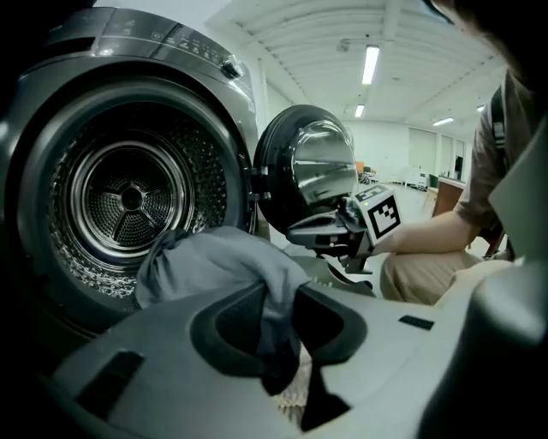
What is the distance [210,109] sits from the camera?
0.643 feet

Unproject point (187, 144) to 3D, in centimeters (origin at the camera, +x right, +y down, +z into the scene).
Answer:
(-37.2, -31.5, 44.5)

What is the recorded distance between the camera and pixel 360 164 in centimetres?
433.6

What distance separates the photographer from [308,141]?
0.319m

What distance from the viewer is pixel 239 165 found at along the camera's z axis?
30.4 cm

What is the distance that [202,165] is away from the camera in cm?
50.4

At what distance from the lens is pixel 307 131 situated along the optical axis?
31.1cm

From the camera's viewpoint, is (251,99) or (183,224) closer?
(251,99)

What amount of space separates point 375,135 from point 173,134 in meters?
6.082

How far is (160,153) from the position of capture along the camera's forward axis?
425 mm

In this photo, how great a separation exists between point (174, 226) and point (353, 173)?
83.6cm

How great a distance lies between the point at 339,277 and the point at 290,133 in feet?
1.283

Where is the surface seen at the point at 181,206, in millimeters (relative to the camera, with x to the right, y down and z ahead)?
(-463, -60, 559)

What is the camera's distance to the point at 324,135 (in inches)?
13.50

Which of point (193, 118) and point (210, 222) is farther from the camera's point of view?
point (210, 222)

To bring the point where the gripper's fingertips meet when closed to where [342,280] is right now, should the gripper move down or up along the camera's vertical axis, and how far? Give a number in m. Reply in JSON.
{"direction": "down", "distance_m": 0.103}

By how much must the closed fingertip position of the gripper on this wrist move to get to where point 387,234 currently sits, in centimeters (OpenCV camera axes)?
(16.2, -2.9, 4.7)

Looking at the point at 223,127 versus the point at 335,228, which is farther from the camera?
the point at 223,127

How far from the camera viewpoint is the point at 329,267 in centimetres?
28.9

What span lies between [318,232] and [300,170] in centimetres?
19.2

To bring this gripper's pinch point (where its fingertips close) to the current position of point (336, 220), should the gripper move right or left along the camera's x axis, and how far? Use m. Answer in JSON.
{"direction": "right", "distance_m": 0.103}

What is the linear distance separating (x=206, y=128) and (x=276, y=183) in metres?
0.205

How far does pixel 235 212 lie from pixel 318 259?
24.8 cm

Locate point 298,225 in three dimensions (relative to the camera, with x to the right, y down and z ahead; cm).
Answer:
(4.6, 1.3, 24.4)

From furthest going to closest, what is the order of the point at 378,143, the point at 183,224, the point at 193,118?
the point at 378,143 > the point at 183,224 > the point at 193,118

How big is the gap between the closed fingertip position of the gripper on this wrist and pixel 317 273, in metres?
0.210

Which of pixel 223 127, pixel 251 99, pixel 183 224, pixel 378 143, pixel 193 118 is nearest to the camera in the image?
pixel 193 118
